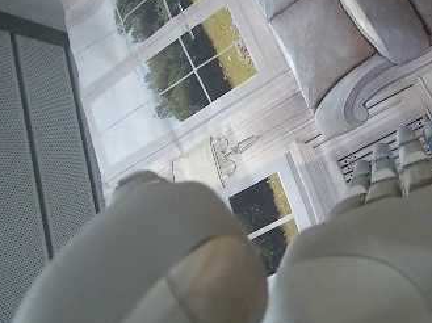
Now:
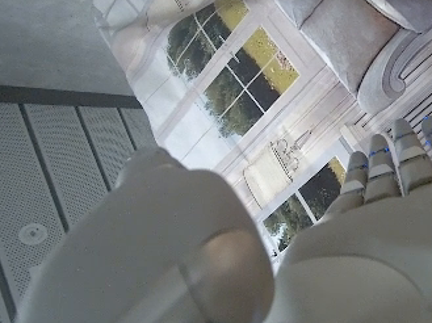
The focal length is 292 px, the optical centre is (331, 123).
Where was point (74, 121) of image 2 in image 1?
[5, 49]
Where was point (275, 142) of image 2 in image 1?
[215, 138]
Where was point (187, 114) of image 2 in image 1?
[122, 80]
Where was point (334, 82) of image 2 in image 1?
[293, 90]
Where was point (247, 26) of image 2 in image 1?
[211, 2]
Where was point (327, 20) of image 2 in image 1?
[301, 21]
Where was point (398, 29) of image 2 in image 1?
[374, 53]
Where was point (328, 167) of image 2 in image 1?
[267, 182]
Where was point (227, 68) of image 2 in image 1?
[179, 42]
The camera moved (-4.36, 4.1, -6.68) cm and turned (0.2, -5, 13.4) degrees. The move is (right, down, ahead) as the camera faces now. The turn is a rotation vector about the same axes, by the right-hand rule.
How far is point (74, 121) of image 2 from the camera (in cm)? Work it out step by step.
Match in image 1: (5, 49)
Lens distortion: small, but non-square pixels can throw off triangulation
Depth ≈ 141.2 cm
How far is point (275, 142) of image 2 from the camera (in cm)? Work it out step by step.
Match in image 1: (215, 138)
Lens distortion: small
With the camera's turn undone = (215, 138) rotated by (-0.2, 5, -13.4) degrees = (250, 161)
Parallax in x = 250 - 275 = -25 px
Pixels from centre = 250 - 331 = -81 px
Depth = (focal length * move right - pixels from centre * move ahead) / parallax = (292 * (-4.36) - (-81) * (-6.68)) / (-25) = (-1273.12 - 541.08) / (-25) = -1814.2 / (-25) = 72.6 cm
